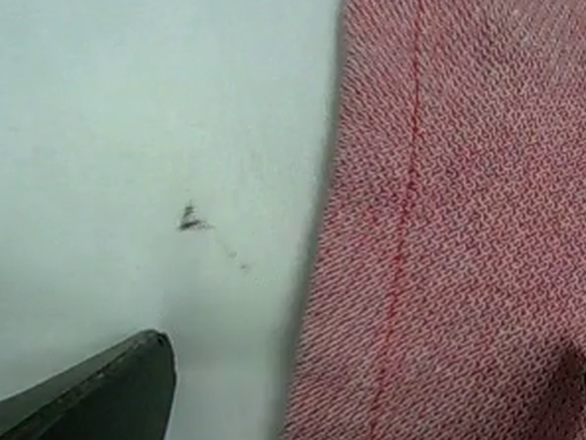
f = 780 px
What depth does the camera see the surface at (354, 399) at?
Approximately 14.3 cm
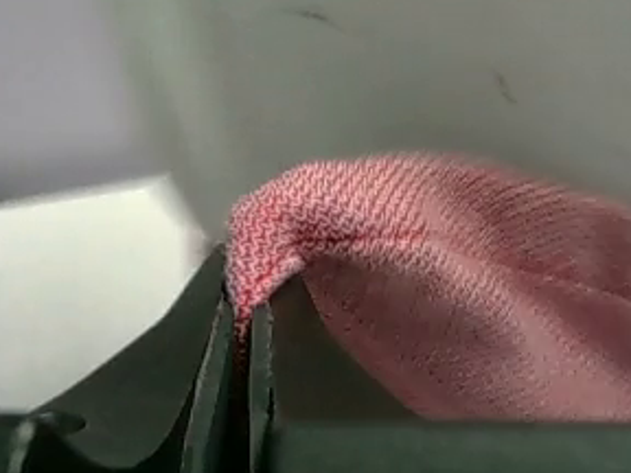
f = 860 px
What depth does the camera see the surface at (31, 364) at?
Approximately 72.3 cm
